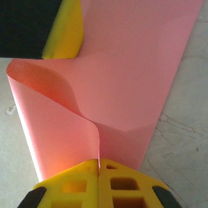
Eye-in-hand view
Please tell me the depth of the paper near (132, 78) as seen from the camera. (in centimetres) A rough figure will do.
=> 9 cm
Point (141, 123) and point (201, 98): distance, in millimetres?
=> 32 mm
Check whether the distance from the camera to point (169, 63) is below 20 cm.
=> Yes
